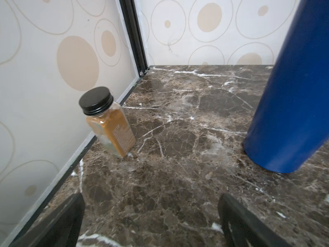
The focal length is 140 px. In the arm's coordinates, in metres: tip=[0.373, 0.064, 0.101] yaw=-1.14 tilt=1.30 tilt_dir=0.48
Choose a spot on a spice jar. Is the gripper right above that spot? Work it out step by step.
Spice jar: at (110, 126)
Going straight down, the gripper lands at: (165, 233)
Gap right in the image: about -0.061 m
Gap up in the image: about 0.103 m
Image right, in the arm's axes = (cos(yaw), sin(yaw)) = (cos(-1.14), sin(-1.14)) = (0.418, -0.909)
Image up, in the arm's axes = (-sin(yaw), cos(yaw)) = (0.909, 0.418)
Move = gap right * image right + gap up * image up = -0.061 * (0.418, -0.909) + 0.103 * (0.909, 0.418) = (0.068, 0.099) m
New position = tip + move = (0.373, 0.064) + (0.068, 0.099) = (0.441, 0.163) m
Distance to move = sqrt(0.068^2 + 0.099^2) = 0.120 m
Lined up (within 0.02 m)? 0.120 >= 0.02, so no
